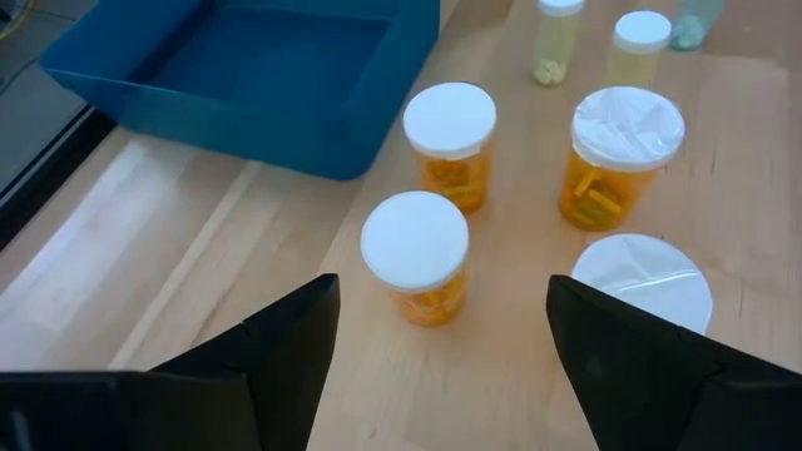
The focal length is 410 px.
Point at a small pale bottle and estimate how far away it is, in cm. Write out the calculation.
Location: (558, 25)
Edges: (535, 40), (575, 44)
Apparent size = sqrt((575 - 535)**2 + (44 - 40)**2) = 40 px
True size ~ 2.5 cm
Distance from the camera = focal length * true size / apparent size = 410 * 2.5 / 40 = 25.6 cm
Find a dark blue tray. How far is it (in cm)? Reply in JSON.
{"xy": [268, 80], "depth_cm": 34.2}
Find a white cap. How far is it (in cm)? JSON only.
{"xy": [630, 264], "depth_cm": 14.6}
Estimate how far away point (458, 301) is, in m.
0.202
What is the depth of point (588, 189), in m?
0.204
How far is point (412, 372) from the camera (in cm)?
20.6
